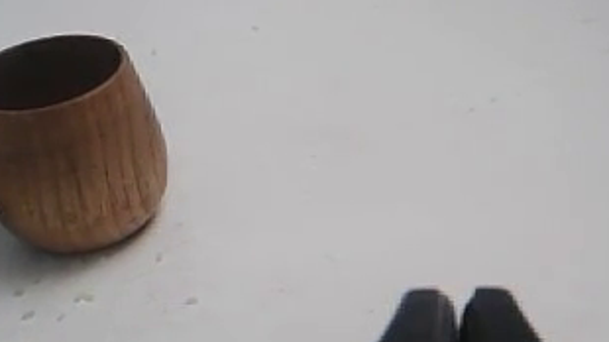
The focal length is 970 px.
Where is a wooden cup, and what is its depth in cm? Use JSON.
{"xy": [65, 142], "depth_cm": 38.3}
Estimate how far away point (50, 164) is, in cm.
38.5
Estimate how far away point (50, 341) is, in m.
0.378
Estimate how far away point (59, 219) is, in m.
0.397
